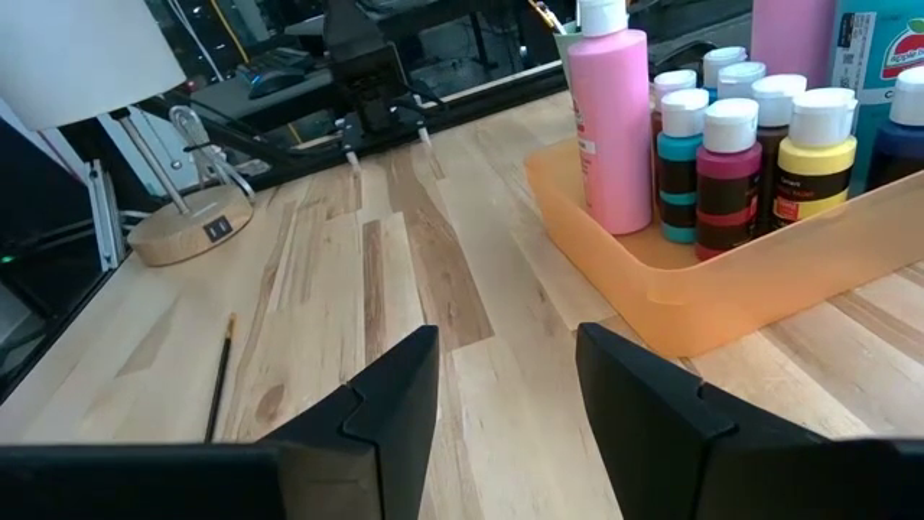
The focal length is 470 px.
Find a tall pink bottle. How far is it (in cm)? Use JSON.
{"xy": [609, 123], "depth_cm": 30.8}
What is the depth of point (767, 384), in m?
0.225
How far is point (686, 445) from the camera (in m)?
0.062
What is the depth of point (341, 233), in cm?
48.8
